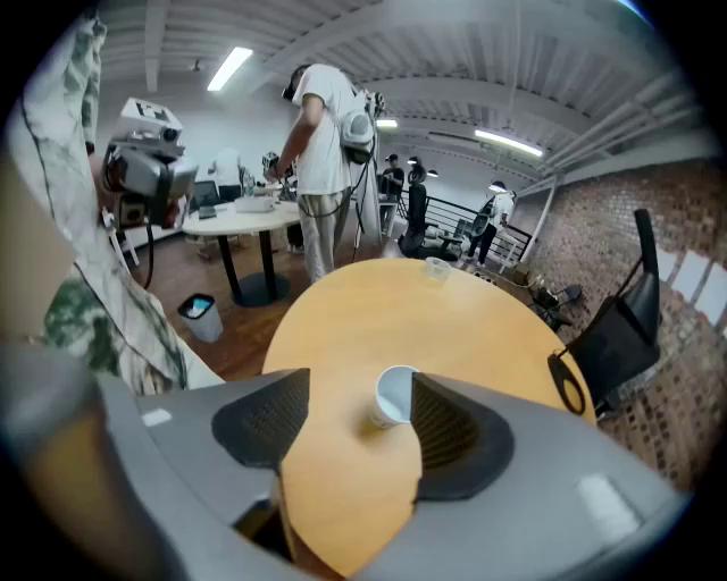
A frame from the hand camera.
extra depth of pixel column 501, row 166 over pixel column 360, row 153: 236.5 cm
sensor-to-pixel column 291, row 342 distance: 32.3 cm
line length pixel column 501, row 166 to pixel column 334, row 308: 545.3 cm
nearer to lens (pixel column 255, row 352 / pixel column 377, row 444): pixel column 377, row 444
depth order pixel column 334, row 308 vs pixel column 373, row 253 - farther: pixel column 373, row 253
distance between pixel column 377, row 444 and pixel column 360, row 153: 102.7 cm
